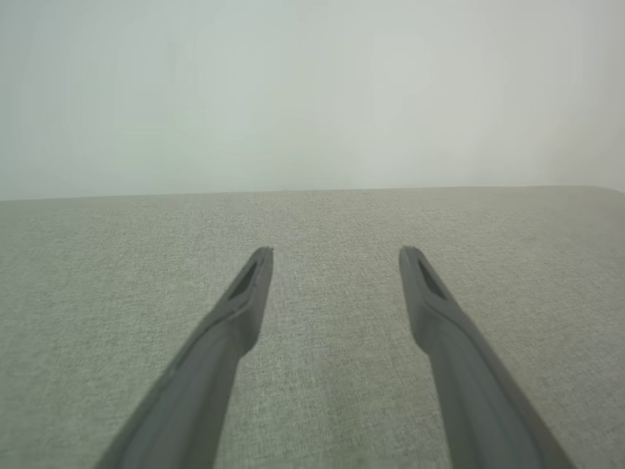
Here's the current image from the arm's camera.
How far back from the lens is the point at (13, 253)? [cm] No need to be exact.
24cm
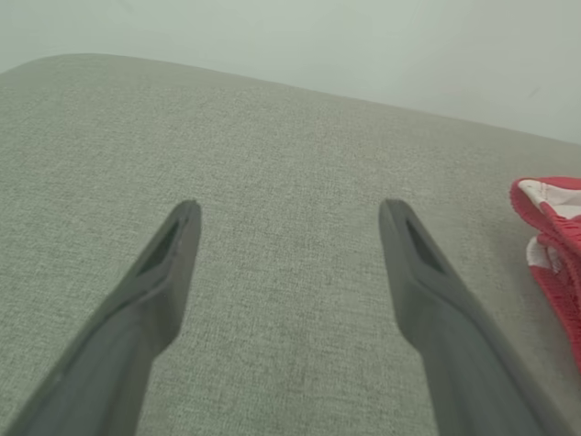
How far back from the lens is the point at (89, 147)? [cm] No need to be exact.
31cm
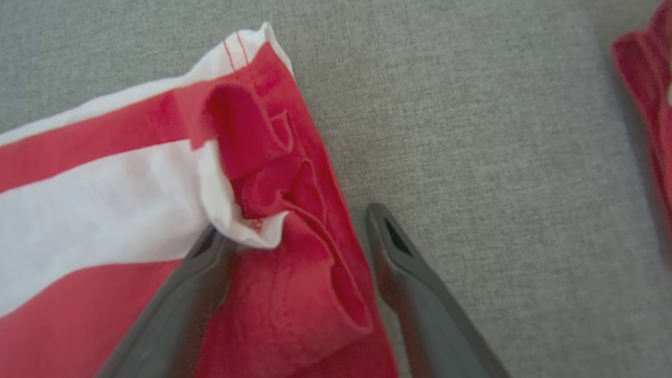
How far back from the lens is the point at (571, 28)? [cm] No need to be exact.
11cm
